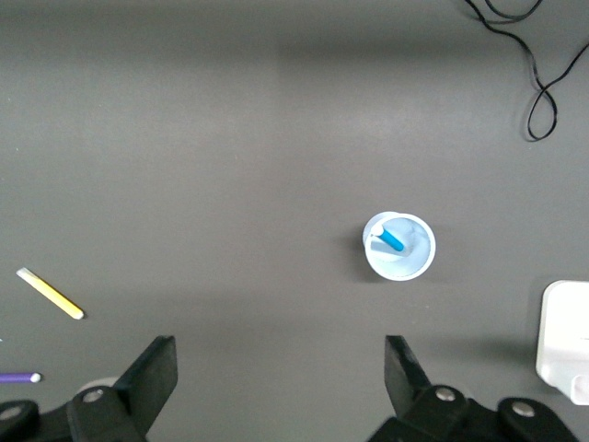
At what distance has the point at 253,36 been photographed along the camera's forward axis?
1.801 feet

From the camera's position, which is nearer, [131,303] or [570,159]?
[570,159]

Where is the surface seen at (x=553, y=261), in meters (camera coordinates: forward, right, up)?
(0.553, 0.402, -0.062)

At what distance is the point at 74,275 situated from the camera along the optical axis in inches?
24.18

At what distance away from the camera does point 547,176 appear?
21.25 inches

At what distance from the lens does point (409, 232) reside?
0.547 m

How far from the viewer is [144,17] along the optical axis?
55.7 cm

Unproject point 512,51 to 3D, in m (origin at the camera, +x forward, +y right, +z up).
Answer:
(0.524, 0.320, 0.255)

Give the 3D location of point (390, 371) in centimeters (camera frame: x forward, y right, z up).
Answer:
(13.8, 3.6, -5.8)

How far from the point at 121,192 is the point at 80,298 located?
0.203m

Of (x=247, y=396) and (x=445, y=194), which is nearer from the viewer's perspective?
(x=445, y=194)

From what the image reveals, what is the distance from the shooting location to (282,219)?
1.893 ft

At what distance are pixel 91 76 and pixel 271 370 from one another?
571mm

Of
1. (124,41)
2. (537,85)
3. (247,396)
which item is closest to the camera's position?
(537,85)

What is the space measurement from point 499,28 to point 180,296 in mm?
652

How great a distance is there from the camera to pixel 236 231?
1.918ft

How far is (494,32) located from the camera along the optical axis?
0.523 metres

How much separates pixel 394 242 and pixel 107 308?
496mm

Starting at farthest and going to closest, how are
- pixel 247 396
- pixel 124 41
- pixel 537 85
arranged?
pixel 247 396 → pixel 124 41 → pixel 537 85

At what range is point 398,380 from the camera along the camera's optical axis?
127 millimetres

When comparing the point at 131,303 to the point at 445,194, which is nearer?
the point at 445,194

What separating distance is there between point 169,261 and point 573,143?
662mm

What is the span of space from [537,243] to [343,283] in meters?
0.308
